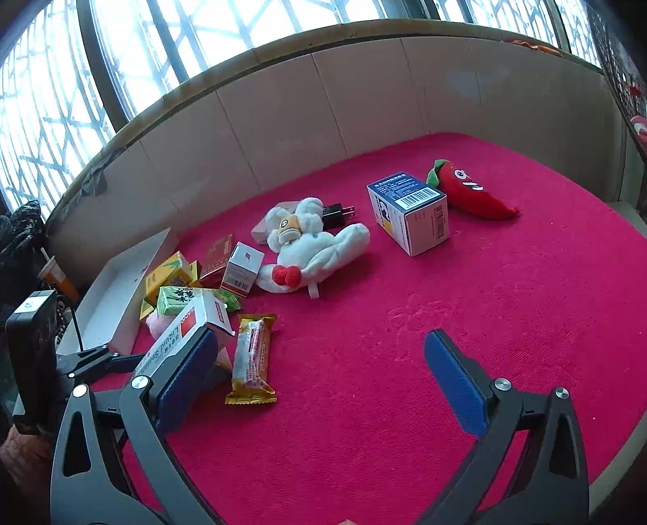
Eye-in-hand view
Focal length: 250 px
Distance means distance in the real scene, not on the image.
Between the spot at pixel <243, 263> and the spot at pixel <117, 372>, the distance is nineteen centimetres.
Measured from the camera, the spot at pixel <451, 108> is forty-four centimetres away.
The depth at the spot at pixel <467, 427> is six centimetres.
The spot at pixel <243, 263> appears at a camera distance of twenty-four centimetres.
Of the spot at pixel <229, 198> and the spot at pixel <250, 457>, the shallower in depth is the spot at pixel <250, 457>.
